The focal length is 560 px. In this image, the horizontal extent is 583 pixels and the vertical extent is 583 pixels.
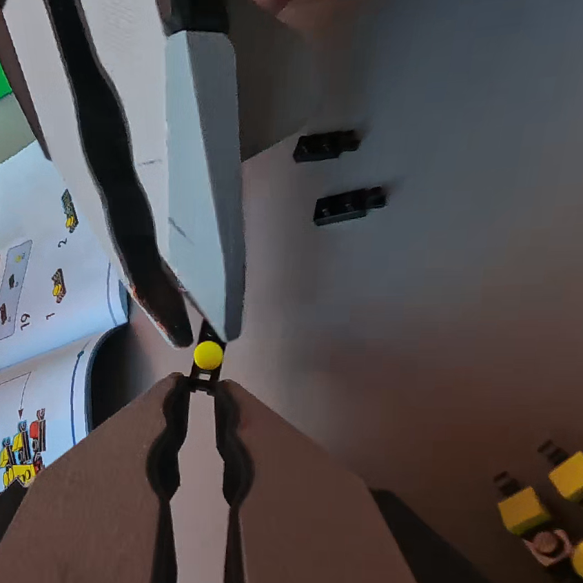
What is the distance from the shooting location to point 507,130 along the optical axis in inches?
7.16

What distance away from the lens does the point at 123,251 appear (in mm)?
150

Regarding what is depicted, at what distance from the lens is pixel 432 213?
179 mm

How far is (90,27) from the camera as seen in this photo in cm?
13.6

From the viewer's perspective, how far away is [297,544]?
0.257 ft

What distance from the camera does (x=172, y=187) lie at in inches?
5.06
